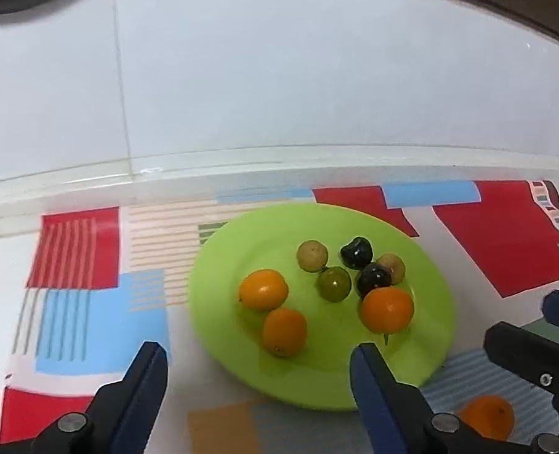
How far is the spot at pixel (524, 77) from where the picture was taken in centimeters? Number only. 41
Depth of the spot at pixel (439, 350) from the viewer in centimeters? Number only. 26
Which of the spot at pixel (2, 111) and the spot at pixel (478, 25) is at the front, depth-wise? spot at pixel (2, 111)
Please identify which of the spot at pixel (164, 269) and the spot at pixel (69, 341) is nearest the camera. spot at pixel (69, 341)
Range to the spot at pixel (378, 298) in centimeters? Number only. 27
